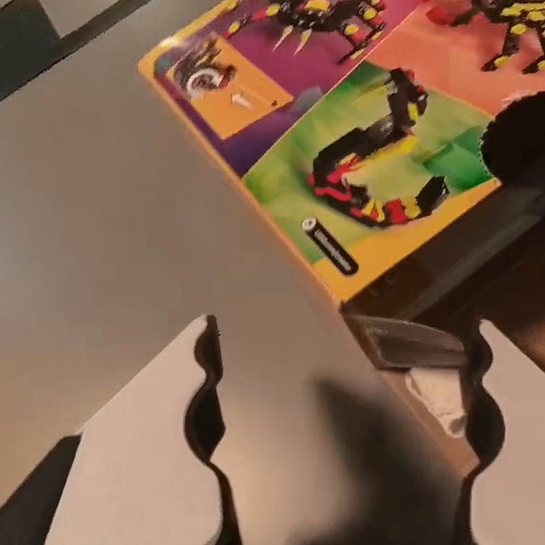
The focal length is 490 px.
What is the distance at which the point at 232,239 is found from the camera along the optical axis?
0.223 m

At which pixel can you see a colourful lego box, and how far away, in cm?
(400,89), 16.0 cm

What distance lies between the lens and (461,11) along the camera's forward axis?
0.169 metres

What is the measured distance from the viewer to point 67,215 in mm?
277

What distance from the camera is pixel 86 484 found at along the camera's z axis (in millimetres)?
81

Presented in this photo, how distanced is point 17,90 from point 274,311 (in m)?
0.261

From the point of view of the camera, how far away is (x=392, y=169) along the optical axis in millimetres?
144

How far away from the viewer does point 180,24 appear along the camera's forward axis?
0.335 meters

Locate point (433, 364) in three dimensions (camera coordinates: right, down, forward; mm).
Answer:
(51, 30, 146)

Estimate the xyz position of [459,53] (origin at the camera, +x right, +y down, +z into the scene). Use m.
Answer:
(0.059, -0.064, 0.159)

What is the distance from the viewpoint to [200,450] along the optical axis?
92 millimetres

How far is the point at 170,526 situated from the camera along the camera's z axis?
70mm
